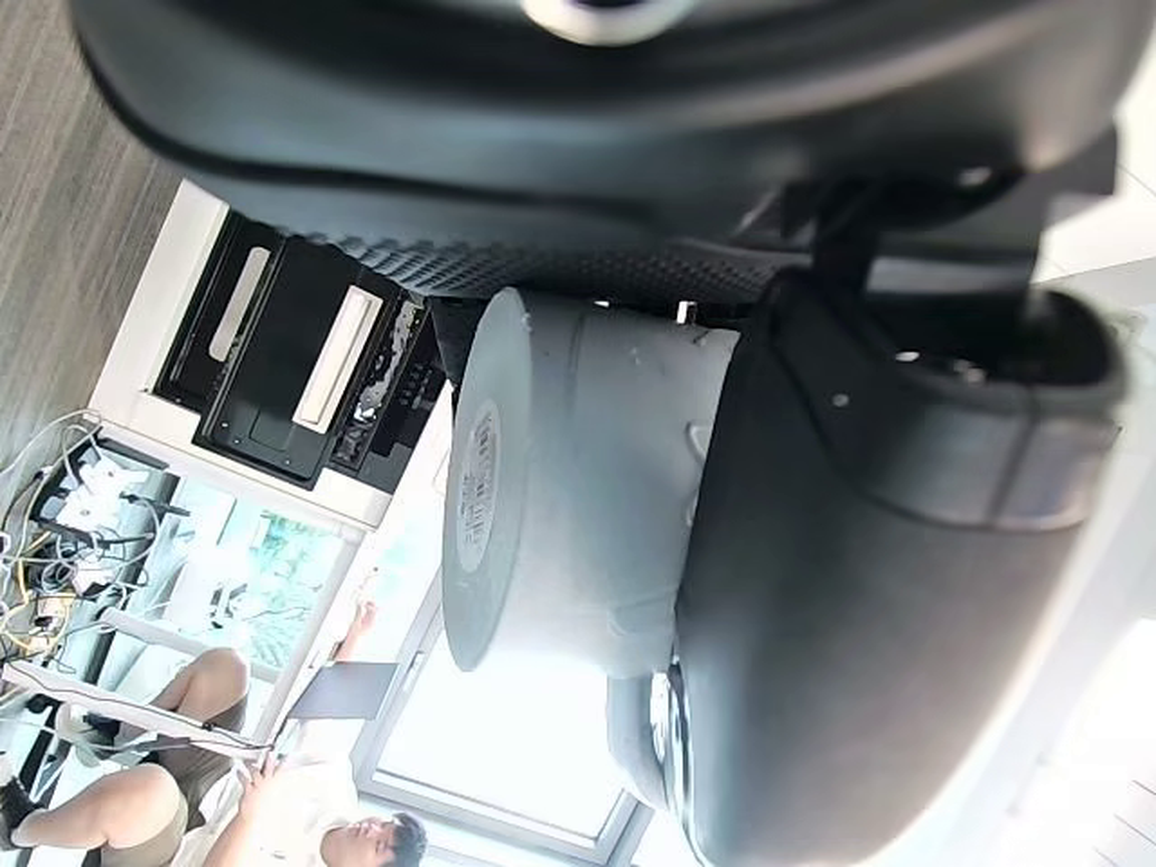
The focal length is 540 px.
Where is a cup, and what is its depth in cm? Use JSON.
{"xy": [560, 488], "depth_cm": 6.9}
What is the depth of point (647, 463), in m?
0.072
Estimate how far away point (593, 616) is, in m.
0.071
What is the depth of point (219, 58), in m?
0.041
